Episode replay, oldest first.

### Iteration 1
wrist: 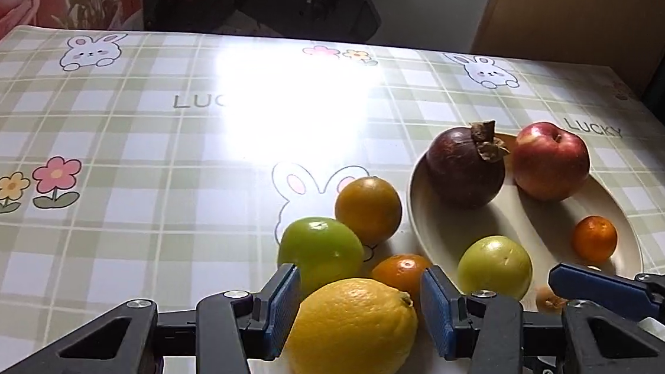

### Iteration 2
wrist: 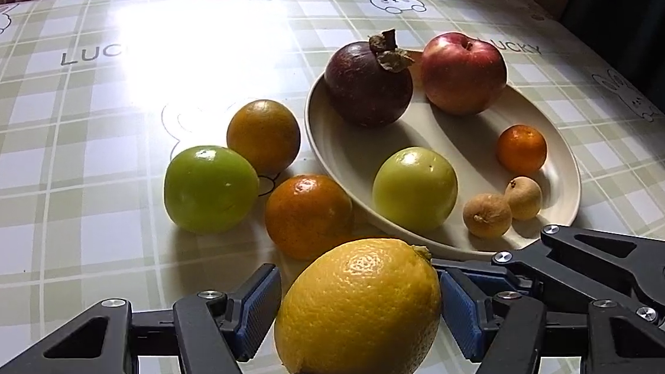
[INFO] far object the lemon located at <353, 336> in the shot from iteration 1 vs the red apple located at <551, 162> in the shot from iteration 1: red apple
